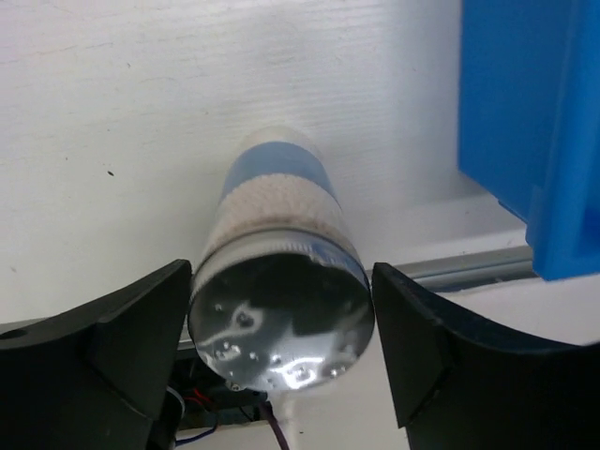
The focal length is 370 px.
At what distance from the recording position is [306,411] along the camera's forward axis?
350 millimetres

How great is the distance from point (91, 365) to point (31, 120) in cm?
20.5

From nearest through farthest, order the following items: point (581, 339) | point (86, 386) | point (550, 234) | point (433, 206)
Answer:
point (86, 386), point (550, 234), point (433, 206), point (581, 339)

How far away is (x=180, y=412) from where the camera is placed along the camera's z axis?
1.021 feet

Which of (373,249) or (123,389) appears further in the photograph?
(373,249)

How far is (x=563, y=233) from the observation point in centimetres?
14.4

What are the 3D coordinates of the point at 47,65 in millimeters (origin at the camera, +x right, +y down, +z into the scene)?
(-140, -93, 207)

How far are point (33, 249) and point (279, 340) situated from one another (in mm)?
238

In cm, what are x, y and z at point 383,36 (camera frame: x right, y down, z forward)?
(5.2, -11.0, 20.9)

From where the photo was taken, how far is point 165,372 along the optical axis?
12.3 centimetres

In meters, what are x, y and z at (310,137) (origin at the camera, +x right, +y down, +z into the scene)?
(0.011, -0.058, 0.234)

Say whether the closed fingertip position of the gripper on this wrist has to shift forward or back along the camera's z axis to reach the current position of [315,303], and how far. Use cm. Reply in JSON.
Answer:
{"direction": "back", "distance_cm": 4.7}

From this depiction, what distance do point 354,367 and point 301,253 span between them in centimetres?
26.3

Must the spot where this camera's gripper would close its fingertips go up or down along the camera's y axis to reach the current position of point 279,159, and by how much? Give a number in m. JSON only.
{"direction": "up", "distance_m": 0.048}

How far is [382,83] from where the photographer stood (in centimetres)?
22.1

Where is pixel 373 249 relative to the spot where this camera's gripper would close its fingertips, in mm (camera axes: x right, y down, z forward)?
(66, -1, 126)

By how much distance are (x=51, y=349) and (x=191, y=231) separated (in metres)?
0.197

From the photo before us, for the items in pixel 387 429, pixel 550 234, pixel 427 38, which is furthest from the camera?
pixel 387 429

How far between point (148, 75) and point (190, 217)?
92 millimetres

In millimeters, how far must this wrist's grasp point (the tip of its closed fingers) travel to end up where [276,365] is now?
45

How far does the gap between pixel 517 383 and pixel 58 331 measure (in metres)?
0.085

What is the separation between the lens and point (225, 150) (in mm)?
235

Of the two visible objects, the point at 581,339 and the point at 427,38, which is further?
the point at 581,339

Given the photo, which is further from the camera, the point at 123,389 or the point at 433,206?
the point at 433,206

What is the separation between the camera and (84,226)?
0.254m

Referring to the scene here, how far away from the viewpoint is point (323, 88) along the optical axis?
0.726 feet

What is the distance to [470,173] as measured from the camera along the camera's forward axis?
228 mm
